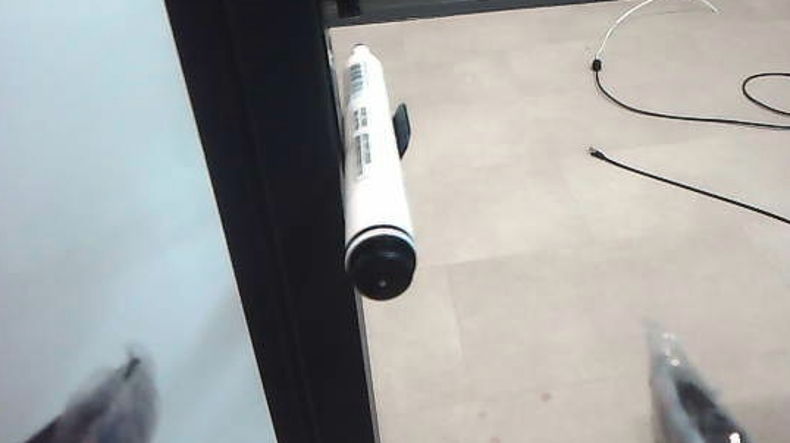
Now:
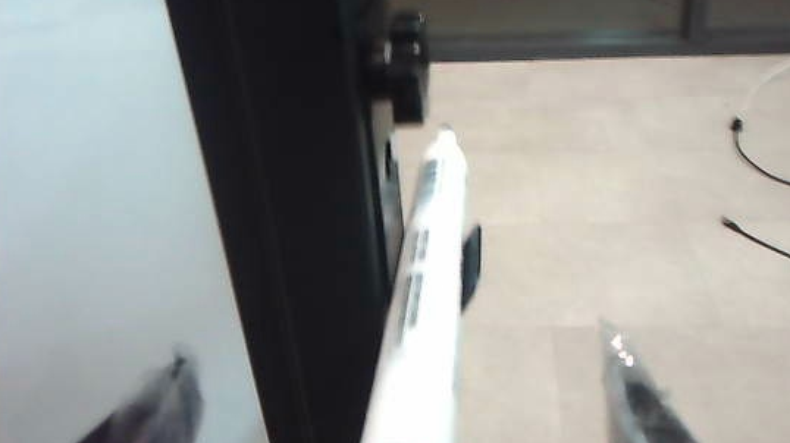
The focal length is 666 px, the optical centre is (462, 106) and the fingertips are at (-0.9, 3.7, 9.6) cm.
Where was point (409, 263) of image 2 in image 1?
[354, 130]
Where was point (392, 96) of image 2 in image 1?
out of view
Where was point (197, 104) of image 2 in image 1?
[174, 9]
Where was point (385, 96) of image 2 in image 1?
out of view
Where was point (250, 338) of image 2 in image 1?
[226, 213]
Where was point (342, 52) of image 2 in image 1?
out of view
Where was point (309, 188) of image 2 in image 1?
[278, 67]
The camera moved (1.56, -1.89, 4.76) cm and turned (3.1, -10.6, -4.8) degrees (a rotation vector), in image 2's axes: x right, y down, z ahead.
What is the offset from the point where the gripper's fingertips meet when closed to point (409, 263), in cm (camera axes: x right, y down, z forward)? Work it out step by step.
Match in image 1: (354, 130)
Lens distortion: small
With the camera's turn undone = (354, 130) rotated by (-3.1, 10.6, 4.8) degrees = (475, 162)
Parallax in y = 162 − 263 = -101 px
Pixels from centre = 162 − 106 = 56 px
Depth = (focal length × move down − pixels from centre × move ahead) / parallax = (666 × (-1.89) − 56 × 4.76) / (-101) = (-1258.74 − 266.56) / (-101) = -1525.3 / (-101) = 15.1 cm
Right of the camera = (x − centre x) × depth / focal length = (409 − 462) × 15.1 / 666 = -1.2 cm
Down from the camera = (y − centre y) × depth / focal length = (263 − 106) × 15.1 / 666 = 3.6 cm
From the fingertips = (right, down, depth) − fingertips = (-1.2, 3.6, 15.1) − (-0.9, 3.7, 9.6) = (-0.3, -0.1, 5.5) cm
If I closed now, would that point be between the fingertips? no
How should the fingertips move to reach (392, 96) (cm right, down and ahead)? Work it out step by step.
Match in image 1: out of view, so can't triangulate
Depth ≈ 12.8 cm
Right of the camera = (x − centre x) × depth / focal length = (392 − 462) × 12.8 / 666 = -1.3 cm
Down from the camera = (y − centre y) × depth / focal length = (96 − 106) × 12.8 / 666 = -0.2 cm
From the fingertips = (right, down, depth) − fingertips = (-1.3, -0.2, 12.8) − (-0.9, 3.7, 9.6) = (-0.4, -3.9, 3.2) cm
If I closed now, would that point be between the fingertips? no
